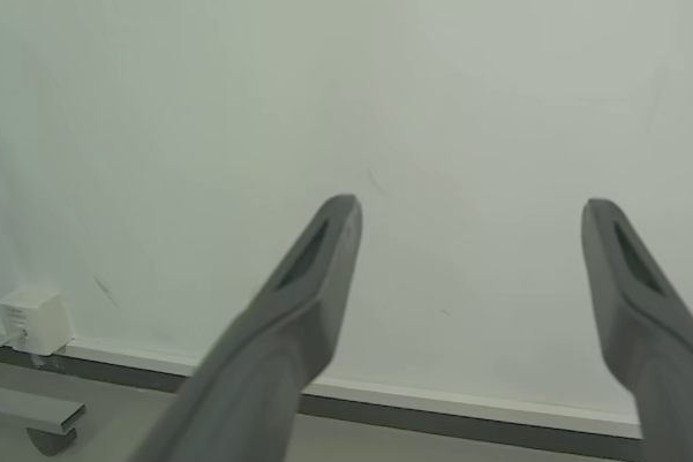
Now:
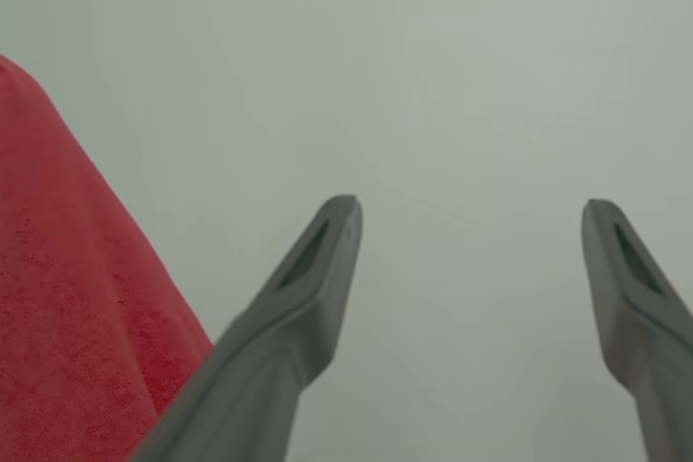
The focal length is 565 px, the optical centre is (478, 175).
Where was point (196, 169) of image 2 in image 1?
[215, 66]
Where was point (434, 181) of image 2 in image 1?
[460, 88]
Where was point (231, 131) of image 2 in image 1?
[252, 27]
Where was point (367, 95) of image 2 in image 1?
out of view
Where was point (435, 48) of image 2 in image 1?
out of view
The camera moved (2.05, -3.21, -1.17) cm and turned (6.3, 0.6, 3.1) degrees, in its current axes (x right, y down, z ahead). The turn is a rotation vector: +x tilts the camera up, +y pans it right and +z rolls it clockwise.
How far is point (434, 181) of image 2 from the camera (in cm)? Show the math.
Same point in image 1: (460, 88)
Lens distortion: small
Without the rotation = (460, 88) rotated by (-6.3, -0.6, -3.1) degrees = (451, 152)
Disparity in y = 152 − 181 = -29 px
Pixels from centre = 152 − 175 = -23 px
Depth = (focal length × move down − pixels from centre × move ahead) / disparity = (565 × (-3.21) − (-23) × (-1.17)) / (-29) = (-1813.65 − 26.91) / (-29) = -1840.56 / (-29) = 63.5 cm
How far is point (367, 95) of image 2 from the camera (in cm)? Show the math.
Same point in image 1: out of view, so can't triangulate
Estimated depth ≈ 61.5 cm
